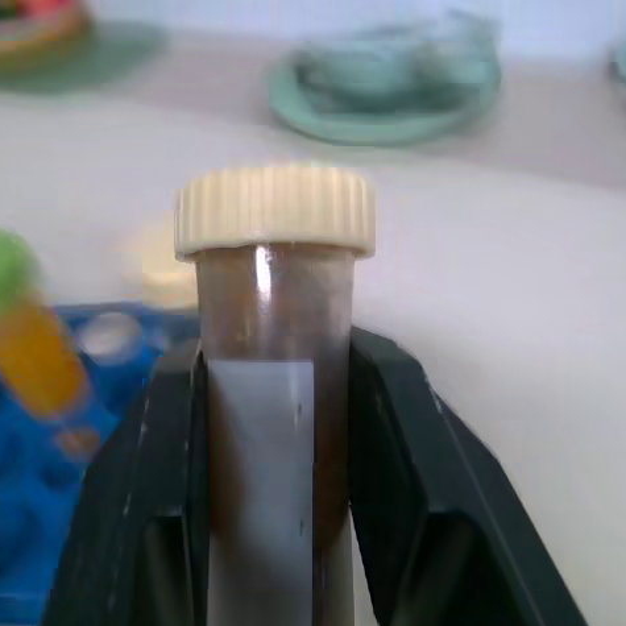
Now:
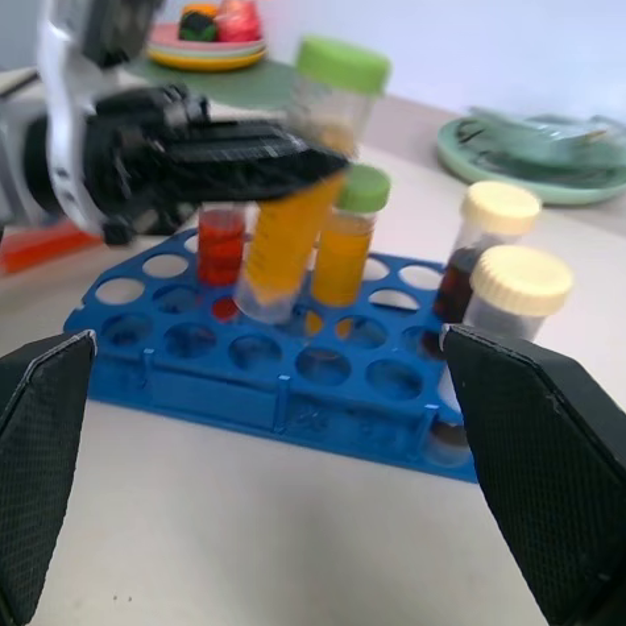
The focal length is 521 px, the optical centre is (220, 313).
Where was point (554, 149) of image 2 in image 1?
[390, 71]
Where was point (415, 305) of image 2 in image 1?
hidden
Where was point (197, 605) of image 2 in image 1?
out of view
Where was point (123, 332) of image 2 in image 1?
out of view
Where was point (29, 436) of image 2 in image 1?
on the gripper
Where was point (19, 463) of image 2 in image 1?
on the gripper
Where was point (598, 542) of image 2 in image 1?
on the gripper
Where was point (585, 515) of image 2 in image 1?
on the gripper
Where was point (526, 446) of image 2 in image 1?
on the gripper
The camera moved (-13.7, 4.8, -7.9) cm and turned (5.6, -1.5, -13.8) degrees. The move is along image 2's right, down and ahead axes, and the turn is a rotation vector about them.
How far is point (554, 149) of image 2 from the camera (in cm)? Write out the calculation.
In image 1: (390, 71)
Lens distortion: small
Without the rotation = (390, 71) rotated by (-5.6, 1.5, 13.8) degrees = (445, 175)
Disparity in x = 445 − 554 = -109 px
Pixels from centre = 445 − 220 = 225 px
Depth = (focal length × move right − pixels from centre × move ahead) ÷ disparity = (521 × (-13.7) − 225 × (-7.9)) ÷ (-109) = (-7137.7 − (-1777.5)) ÷ (-109) = -5360.2 ÷ (-109) = 49.2 cm
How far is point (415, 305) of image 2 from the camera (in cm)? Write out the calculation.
In image 1: hidden, so can't triangulate
Depth ≈ 31.0 cm
